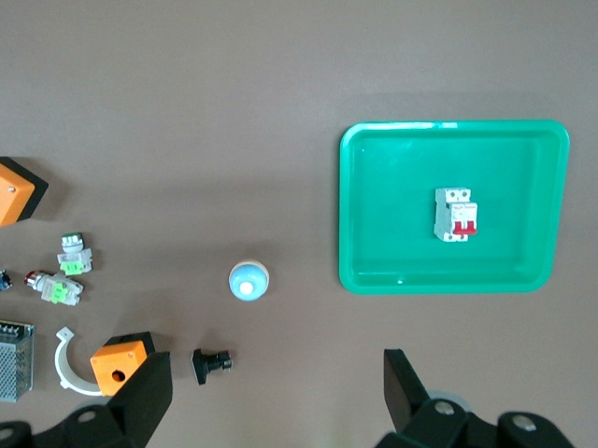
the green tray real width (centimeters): 33.3
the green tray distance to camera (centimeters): 55.2
